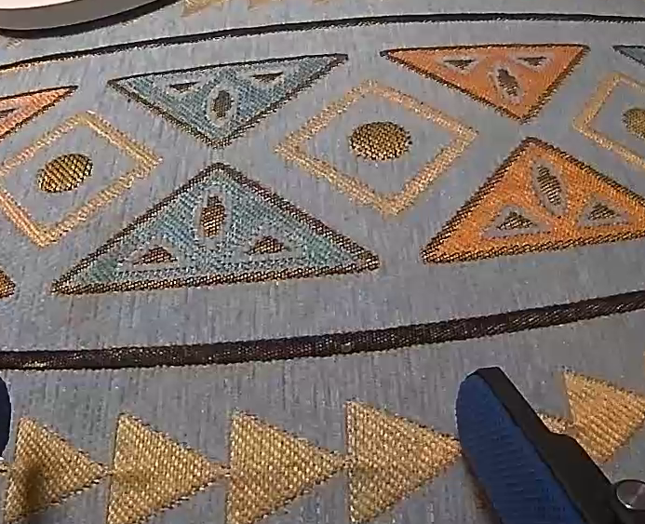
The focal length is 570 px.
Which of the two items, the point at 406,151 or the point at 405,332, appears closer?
the point at 405,332

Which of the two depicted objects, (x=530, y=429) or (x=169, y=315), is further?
(x=169, y=315)

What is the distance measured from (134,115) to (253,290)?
79mm

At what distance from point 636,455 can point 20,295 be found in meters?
0.16

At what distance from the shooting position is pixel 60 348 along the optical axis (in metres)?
0.13

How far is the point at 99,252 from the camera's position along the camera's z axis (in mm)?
149

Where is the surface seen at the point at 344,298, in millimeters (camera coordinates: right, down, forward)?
(6, 9, 142)

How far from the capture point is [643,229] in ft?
0.50

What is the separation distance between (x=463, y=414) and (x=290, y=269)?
5.8 centimetres

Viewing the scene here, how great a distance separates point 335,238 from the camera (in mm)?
152

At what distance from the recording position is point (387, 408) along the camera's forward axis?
0.416 feet

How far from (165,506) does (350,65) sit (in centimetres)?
15.0

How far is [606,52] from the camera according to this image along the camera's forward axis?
0.20 meters

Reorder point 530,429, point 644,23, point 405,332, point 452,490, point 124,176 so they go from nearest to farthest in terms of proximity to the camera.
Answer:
point 530,429 → point 452,490 → point 405,332 → point 124,176 → point 644,23

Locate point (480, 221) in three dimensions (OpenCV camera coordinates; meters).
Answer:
(0.044, -0.010, 0.155)

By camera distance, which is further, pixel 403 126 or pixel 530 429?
pixel 403 126

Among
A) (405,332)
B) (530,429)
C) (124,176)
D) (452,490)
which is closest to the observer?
(530,429)

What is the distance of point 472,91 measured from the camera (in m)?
0.18

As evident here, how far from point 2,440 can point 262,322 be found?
2.62 inches

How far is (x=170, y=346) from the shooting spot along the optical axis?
135mm

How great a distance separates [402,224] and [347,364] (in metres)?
0.04

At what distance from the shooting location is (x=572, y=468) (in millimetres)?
79

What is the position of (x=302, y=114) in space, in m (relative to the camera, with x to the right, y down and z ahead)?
(-0.006, -0.046, 0.177)
